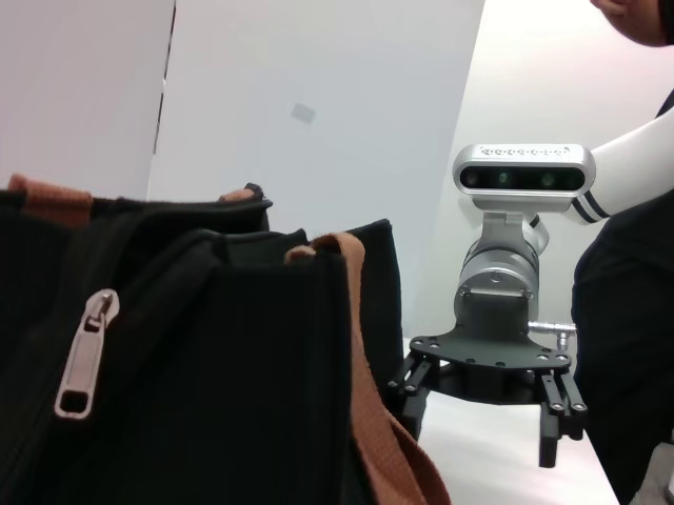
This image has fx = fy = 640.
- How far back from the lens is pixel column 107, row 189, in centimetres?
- About 81.2 cm.
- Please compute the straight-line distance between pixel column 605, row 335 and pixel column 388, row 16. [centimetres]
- ~68.0 cm
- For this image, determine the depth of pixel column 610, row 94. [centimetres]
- Pixel column 610, row 94 sits about 196.0 cm away.
